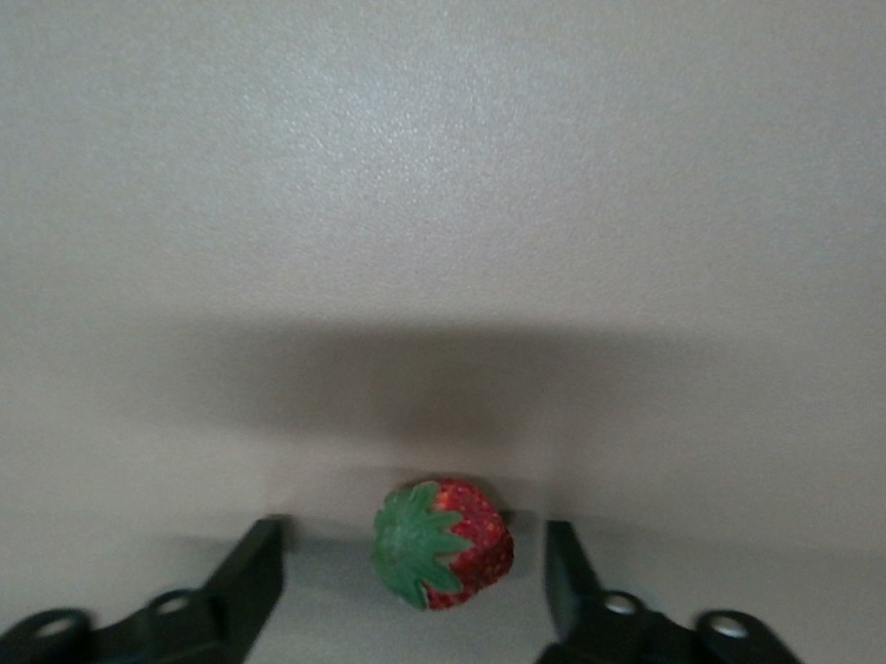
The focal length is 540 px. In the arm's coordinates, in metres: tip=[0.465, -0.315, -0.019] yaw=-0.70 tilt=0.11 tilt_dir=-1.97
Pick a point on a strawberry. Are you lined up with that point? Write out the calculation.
Strawberry: pixel (443, 544)
Spot straight below the gripper: (413, 540)
Error right in the picture ≈ 0.009 m
Error up in the picture ≈ 0.018 m
Picture right, in the arm's axes = (cos(yaw), sin(yaw)) = (cos(-0.70), sin(-0.70)) = (0.765, -0.644)
Picture up, in the arm's axes = (-sin(yaw), cos(yaw)) = (0.644, 0.765)
Move = error right * picture right + error up * picture up = 0.009 * (0.765, -0.644) + 0.018 * (0.644, 0.765) = (0.018, 0.008) m
New position = tip + move = (0.465, -0.315) + (0.018, 0.008) = (0.483, -0.307) m
Length of the move = sqrt(0.018^2 + 0.008^2) = 0.01970 m
Lined up (within 0.02 m)? 0.01970 < 0.02, so yes
